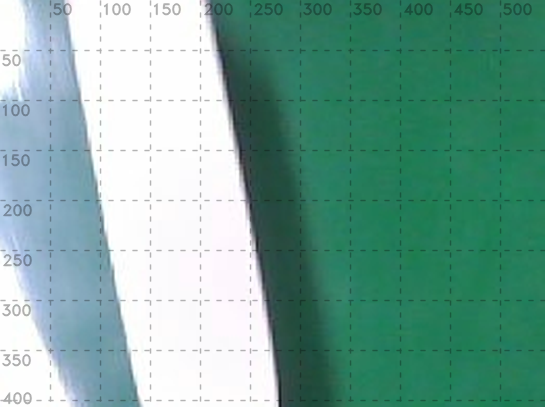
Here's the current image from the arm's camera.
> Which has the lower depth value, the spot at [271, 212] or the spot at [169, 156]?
The spot at [169, 156]
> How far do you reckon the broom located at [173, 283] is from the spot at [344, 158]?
8.5 cm
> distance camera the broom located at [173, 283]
26.7 cm
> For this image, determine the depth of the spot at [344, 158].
32.8 cm
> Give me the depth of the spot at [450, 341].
31.6 cm
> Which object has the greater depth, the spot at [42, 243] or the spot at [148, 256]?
The spot at [42, 243]
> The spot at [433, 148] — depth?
32.8 cm
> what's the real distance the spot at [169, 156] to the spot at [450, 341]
10.7 cm
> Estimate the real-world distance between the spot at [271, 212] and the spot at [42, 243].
7.3 cm
